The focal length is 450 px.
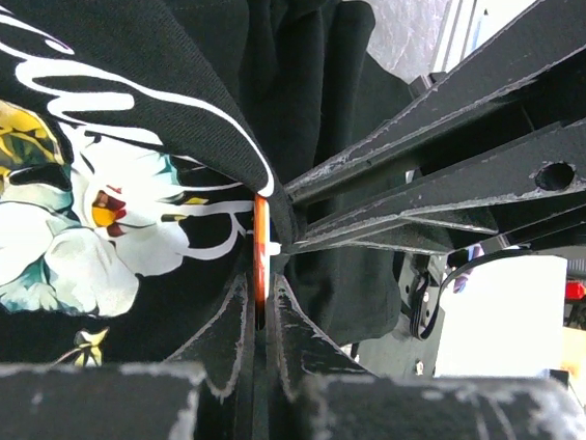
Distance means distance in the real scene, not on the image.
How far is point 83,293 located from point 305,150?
0.14 meters

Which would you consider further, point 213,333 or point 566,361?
point 566,361

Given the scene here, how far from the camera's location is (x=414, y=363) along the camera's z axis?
34.3 centimetres

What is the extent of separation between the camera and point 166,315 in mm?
154

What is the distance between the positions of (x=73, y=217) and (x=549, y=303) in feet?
2.46

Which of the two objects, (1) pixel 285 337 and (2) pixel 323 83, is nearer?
(1) pixel 285 337

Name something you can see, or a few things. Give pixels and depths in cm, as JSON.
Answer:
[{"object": "thin orange brooch", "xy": [259, 239], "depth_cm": 12.5}]

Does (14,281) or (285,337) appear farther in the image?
(14,281)

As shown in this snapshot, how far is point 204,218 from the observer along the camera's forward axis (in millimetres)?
154

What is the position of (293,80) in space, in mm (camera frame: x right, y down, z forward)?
(0, -76, 246)

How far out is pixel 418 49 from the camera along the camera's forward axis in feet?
1.29

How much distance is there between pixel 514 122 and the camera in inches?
5.68

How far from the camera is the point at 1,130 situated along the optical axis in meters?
0.12

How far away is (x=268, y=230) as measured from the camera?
12.7 centimetres

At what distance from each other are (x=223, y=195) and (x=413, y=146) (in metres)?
0.06

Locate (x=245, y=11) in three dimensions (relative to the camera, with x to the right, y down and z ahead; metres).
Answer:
(-0.023, -0.100, 0.216)

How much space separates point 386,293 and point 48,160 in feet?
0.77

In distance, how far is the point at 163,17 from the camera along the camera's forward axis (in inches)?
4.58
